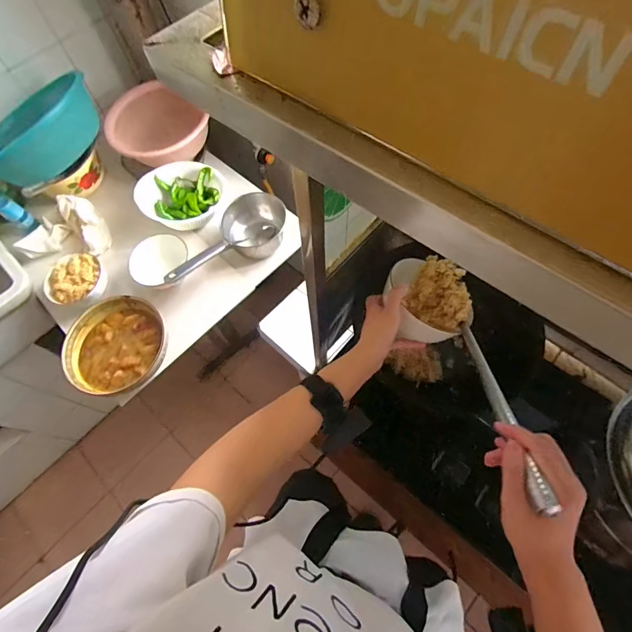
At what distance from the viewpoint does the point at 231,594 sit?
26.2cm

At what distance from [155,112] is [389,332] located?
98.2 centimetres

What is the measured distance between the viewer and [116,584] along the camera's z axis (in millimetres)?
245

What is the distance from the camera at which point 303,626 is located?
0.838 ft

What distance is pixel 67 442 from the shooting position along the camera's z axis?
4.532 ft

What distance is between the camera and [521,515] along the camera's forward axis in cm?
34.0

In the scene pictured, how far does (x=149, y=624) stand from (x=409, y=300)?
1.526 ft

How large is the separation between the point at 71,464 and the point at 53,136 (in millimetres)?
1166

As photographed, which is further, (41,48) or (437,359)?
(41,48)

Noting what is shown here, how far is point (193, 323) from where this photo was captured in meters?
0.88

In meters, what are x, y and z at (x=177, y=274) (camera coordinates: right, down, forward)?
(-0.303, -0.090, 0.824)

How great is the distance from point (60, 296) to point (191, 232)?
33.2cm

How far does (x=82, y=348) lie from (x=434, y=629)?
810 mm

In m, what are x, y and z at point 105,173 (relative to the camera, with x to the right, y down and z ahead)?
(-0.582, -0.393, 1.040)

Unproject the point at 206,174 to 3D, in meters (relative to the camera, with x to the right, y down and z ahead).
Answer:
(-0.278, -0.360, 0.956)

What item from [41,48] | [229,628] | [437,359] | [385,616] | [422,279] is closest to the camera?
[229,628]

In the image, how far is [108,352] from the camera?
82.9 centimetres

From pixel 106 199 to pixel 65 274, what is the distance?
0.31 meters

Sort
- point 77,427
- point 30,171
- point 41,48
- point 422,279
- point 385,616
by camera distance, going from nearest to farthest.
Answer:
1. point 385,616
2. point 422,279
3. point 30,171
4. point 41,48
5. point 77,427

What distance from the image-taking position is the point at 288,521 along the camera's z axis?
1.641 ft

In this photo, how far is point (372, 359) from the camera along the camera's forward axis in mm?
496

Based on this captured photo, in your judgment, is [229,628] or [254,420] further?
[254,420]

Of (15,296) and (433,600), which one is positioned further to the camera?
(15,296)
